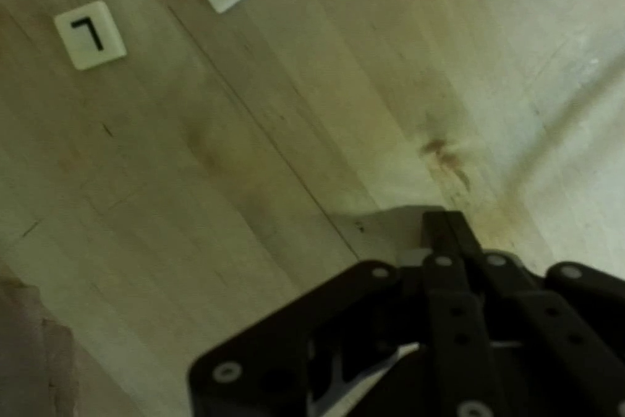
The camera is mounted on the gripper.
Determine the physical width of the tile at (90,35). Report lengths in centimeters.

1.9 cm.

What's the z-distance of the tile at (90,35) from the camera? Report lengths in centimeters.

15.6 cm.

